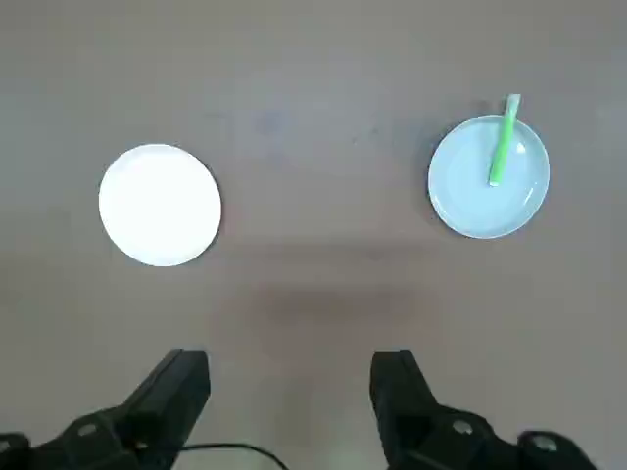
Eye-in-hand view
From the camera, how far is pixel (x=236, y=379)?
=> 63.2 centimetres
How far do you reckon pixel (x=236, y=379) is from pixel (x=596, y=191)?
=> 65.2 centimetres
what depth is the spot located at (x=470, y=211) at
=> 58.6 centimetres
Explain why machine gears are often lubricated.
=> Lubrication reduces friction and wear between the gear teeth.
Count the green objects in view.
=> There is one green object.
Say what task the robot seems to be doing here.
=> moving an object between dishes
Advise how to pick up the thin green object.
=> grip it gently near its middle
How far is the spot located at (x=160, y=205) located from the spot located at (x=470, y=211)?
=> 48.0 centimetres
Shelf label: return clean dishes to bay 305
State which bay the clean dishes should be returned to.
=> bay 305
